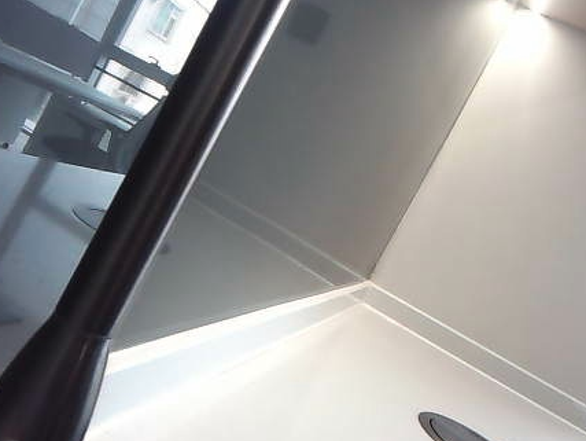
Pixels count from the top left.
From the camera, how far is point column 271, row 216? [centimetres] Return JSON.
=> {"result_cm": 65.3}
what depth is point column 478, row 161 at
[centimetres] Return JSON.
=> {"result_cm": 124.2}
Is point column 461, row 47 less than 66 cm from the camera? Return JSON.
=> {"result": false}
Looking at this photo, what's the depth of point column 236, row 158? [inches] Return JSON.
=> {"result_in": 20.6}
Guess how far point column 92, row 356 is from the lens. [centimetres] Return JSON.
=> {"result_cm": 23.7}
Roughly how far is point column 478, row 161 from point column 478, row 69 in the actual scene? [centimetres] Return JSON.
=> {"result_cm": 18.4}
